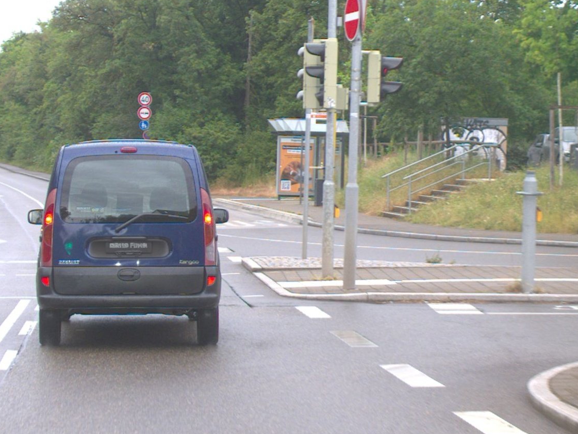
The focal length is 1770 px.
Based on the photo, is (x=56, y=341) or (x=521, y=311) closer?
(x=56, y=341)

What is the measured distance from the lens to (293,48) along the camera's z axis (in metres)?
74.0

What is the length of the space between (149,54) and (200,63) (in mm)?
2360

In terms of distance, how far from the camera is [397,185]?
49.6 m

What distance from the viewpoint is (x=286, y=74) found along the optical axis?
242 ft

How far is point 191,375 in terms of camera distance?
13.4m

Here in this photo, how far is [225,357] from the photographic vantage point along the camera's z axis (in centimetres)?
1473

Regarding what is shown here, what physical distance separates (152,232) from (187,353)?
1.06m

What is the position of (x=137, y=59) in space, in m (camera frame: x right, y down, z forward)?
(-6.81, -7.03, 79.42)

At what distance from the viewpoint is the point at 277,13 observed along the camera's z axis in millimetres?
73850

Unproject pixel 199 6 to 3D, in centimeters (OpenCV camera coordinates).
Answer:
(-383, -891, 7536)

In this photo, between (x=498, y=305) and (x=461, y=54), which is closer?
(x=498, y=305)

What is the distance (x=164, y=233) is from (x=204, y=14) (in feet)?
201

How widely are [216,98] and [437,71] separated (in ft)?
92.6

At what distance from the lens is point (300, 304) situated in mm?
19995

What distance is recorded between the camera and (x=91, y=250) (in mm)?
14658

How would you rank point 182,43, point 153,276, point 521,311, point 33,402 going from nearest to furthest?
point 33,402 < point 153,276 < point 521,311 < point 182,43

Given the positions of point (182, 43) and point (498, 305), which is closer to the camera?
point (498, 305)

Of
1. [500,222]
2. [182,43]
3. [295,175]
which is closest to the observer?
[500,222]

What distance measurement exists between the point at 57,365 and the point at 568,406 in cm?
463

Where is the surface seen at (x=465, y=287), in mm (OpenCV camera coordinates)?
(2147, 852, 21512)

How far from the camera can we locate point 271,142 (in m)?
73.1

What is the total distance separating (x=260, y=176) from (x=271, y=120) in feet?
20.2
